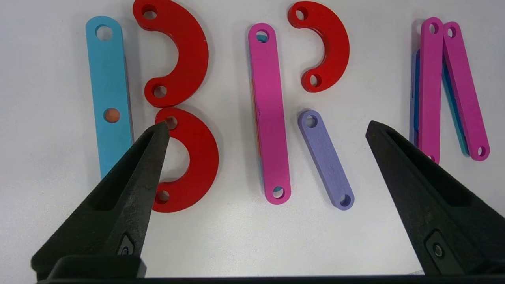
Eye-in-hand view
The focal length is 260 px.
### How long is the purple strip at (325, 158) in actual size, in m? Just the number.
0.088

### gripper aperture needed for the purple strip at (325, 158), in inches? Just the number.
0.8

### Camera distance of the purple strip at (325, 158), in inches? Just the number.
7.9

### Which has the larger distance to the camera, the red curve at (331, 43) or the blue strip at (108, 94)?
red curve

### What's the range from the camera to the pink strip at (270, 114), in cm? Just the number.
18.8

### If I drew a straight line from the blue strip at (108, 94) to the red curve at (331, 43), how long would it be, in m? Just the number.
0.164

